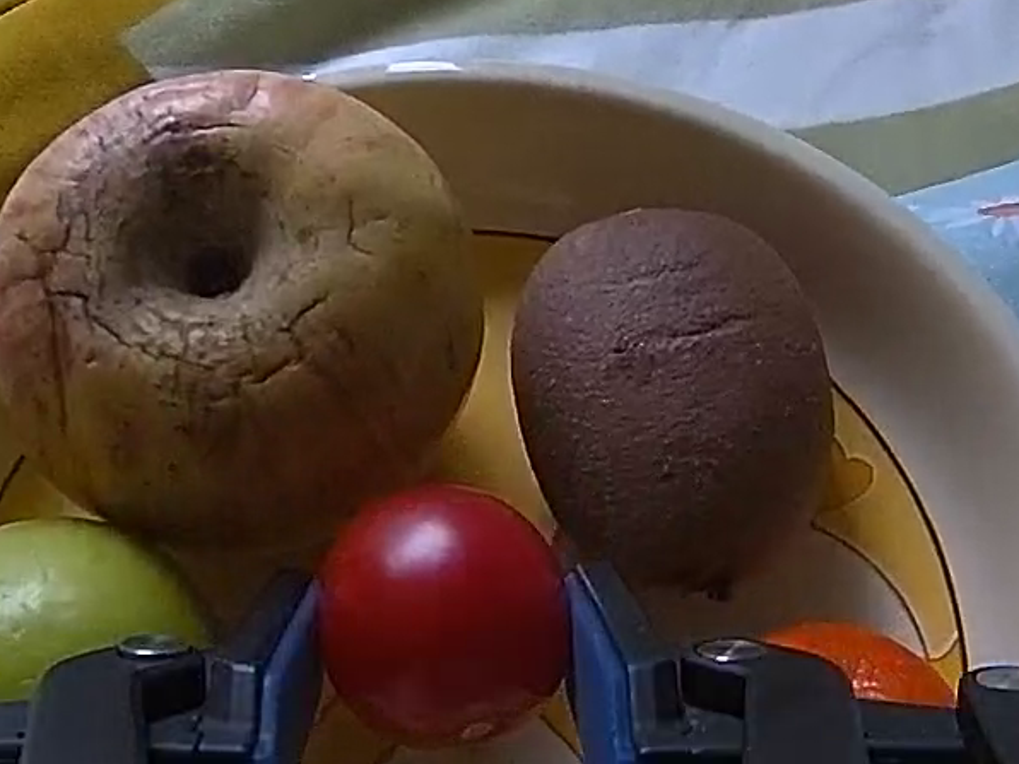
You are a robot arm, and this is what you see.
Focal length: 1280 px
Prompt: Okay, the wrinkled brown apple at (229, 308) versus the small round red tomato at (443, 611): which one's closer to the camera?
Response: the small round red tomato

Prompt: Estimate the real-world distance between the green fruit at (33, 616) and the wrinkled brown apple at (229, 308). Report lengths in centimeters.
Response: around 4.7 cm

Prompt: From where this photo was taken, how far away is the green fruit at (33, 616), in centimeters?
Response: around 14.7 cm

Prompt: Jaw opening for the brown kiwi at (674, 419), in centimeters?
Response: around 4.8 cm

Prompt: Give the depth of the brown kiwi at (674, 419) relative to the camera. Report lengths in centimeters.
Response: around 17.9 cm

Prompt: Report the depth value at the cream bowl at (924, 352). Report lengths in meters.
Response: around 0.200 m

